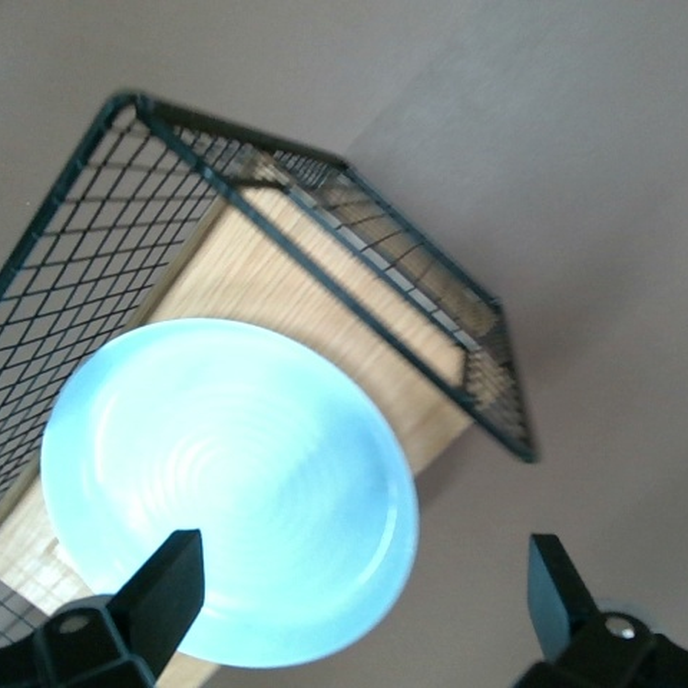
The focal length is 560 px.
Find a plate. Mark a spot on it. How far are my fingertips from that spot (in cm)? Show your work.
Where the fingertips would meet: at (371, 548), depth ≈ 16.4 cm
Plate: at (214, 426), depth ≈ 25.8 cm
Ahead = object depth − fingertip depth = 25.8 − 16.4 = 9.4 cm
Right of the fingertips ≈ -7.9 cm
Down from the fingertips ≈ -2.2 cm
Straight-line distance = √(ahead² + right² + down²) = √(9.4² + (-7.9)² + (-2.2)²) = 12.5 cm
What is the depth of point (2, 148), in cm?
40.9
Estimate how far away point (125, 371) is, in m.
0.252
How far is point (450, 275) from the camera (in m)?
0.388
